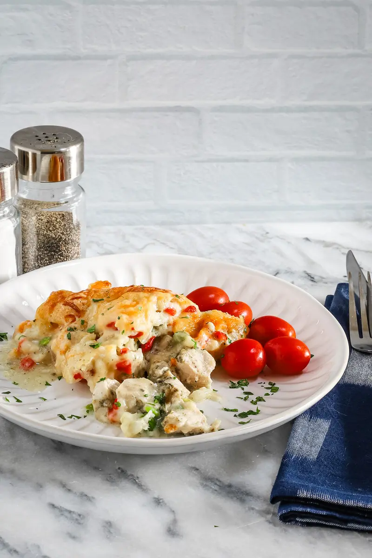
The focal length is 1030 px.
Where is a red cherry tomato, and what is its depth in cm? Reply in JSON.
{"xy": [287, 355], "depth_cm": 56.4}
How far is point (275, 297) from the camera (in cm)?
63.9
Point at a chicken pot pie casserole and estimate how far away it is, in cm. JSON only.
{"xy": [131, 353], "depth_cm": 54.9}
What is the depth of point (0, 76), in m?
0.760
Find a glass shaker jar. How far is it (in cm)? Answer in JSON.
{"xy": [50, 195], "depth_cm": 68.3}
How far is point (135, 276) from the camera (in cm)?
66.5
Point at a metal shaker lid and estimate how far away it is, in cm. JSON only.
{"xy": [48, 153], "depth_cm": 64.6}
